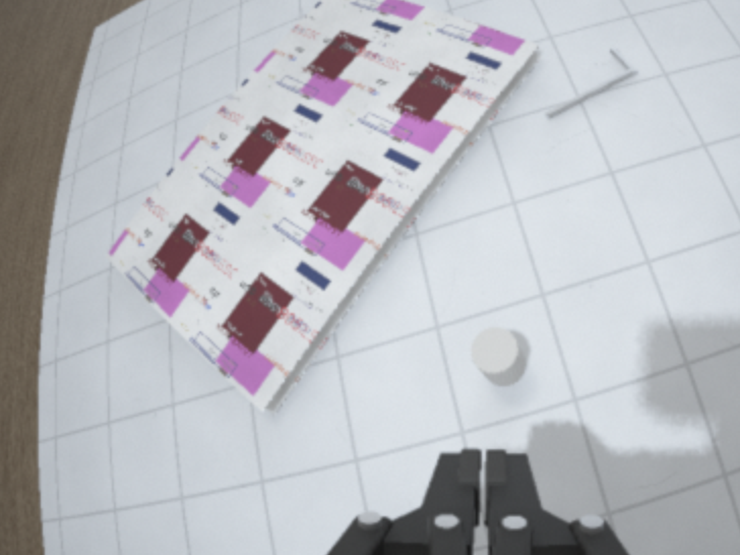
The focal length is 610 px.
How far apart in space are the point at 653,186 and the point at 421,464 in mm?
173

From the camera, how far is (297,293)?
30.5 centimetres

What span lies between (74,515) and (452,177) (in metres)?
0.30

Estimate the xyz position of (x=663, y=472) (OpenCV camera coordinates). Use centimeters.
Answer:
(11.9, 8.2, 22.0)

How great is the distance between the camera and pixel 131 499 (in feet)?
1.02

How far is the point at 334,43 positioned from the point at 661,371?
278 mm

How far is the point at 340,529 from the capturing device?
263 millimetres

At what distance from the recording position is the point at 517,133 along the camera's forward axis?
309 mm

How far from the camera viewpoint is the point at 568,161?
292 millimetres

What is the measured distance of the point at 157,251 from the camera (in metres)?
0.35

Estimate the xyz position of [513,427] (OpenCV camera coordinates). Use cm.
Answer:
(6.1, 6.6, 25.2)

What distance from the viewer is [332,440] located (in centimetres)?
28.1

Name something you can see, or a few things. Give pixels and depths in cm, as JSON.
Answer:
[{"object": "book", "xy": [314, 179], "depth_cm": 33.0}, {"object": "hex key", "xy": [598, 88], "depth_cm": 29.8}, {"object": "cap", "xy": [499, 356], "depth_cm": 24.1}]

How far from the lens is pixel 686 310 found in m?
0.24
